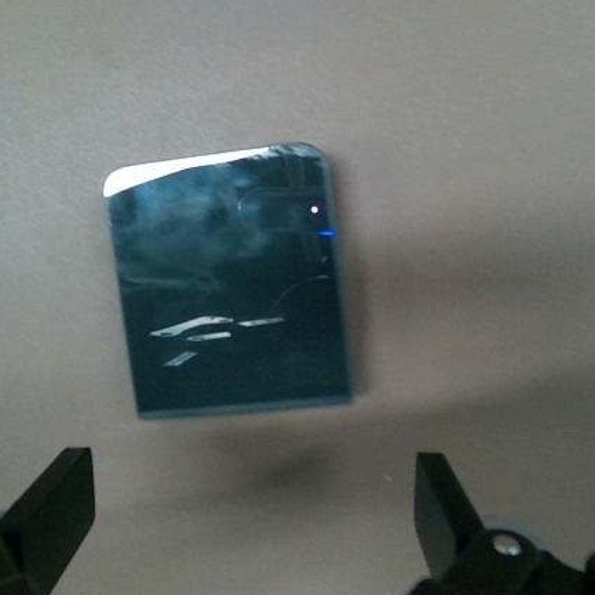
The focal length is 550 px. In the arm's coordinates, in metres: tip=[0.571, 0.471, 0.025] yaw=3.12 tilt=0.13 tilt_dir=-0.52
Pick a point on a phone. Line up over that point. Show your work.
Phone: pixel (224, 235)
Going straight down, the gripper lands at: (274, 426)
Gap right in the image ≈ -0.015 m
Gap up in the image ≈ 0.069 m
Image right, in the arm's axes = (cos(yaw), sin(yaw)) = (cos(3.12), sin(3.12)) = (-1.000, 0.022)
Image up, in the arm's axes = (-sin(yaw), cos(yaw)) = (-0.022, -1.000)
Move = gap right × image right + gap up × image up = -0.015 × (-1.000, 0.022) + 0.069 × (-0.022, -1.000) = (0.013, -0.069) m
New position = tip + move = (0.571, 0.471) + (0.013, -0.069) = (0.584, 0.402) m
Distance to move = √(0.013² + (-0.069)²) = 0.070 m
Lined up before the move (within 0.02 m)? 0.070 ≥ 0.02, so no
